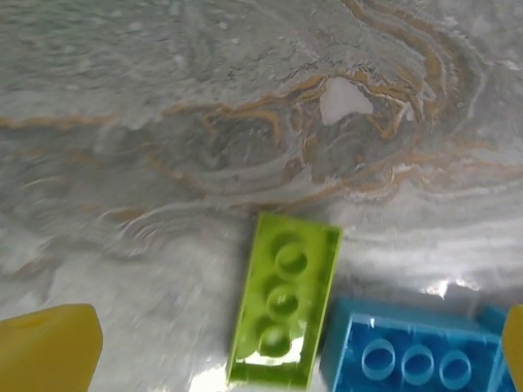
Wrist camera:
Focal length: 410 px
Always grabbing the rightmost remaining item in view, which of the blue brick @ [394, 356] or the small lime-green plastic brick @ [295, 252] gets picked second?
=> the small lime-green plastic brick
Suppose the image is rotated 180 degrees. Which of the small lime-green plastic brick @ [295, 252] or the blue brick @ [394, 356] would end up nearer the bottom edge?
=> the small lime-green plastic brick
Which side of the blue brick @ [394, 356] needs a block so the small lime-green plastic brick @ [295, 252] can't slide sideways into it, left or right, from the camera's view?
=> left
